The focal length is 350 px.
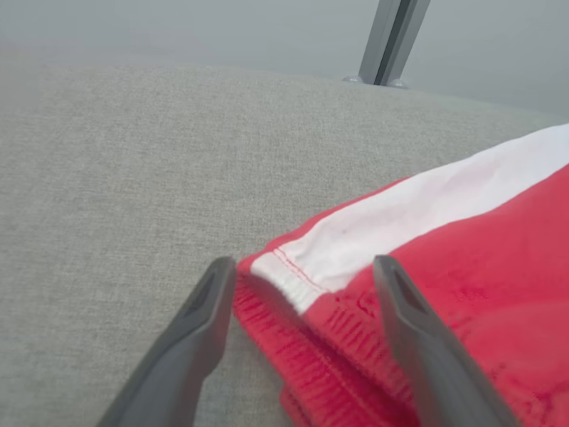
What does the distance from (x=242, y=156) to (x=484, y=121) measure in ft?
0.632

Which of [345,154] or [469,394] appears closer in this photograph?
[469,394]

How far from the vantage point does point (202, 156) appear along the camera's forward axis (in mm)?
190

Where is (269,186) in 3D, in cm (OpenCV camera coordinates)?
(-0.7, -1.4, 17.9)

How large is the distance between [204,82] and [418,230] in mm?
180

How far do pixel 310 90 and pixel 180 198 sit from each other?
14.6 centimetres

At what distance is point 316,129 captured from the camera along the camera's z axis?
22.2 centimetres

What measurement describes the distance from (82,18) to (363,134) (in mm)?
467

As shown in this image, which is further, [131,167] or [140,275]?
[131,167]

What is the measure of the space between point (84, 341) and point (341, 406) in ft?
0.286

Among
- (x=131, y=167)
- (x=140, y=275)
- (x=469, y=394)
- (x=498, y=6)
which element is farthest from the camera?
(x=498, y=6)

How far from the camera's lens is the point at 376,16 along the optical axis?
46.6cm

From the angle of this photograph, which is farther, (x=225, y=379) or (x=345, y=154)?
(x=345, y=154)

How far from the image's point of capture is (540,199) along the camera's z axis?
0.171 m

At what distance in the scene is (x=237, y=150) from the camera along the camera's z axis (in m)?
0.197

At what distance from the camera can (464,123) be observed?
0.838 feet

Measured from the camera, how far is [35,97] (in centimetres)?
21.2

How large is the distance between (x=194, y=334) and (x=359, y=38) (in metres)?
0.510

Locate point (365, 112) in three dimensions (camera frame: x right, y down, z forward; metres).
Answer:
(0.058, -0.072, 0.249)

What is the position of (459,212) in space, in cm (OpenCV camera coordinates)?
(8.2, 0.0, 15.9)

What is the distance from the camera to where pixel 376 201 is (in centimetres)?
15.0

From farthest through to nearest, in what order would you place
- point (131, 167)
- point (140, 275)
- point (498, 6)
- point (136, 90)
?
point (498, 6) → point (136, 90) → point (131, 167) → point (140, 275)

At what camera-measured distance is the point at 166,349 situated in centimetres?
7.0
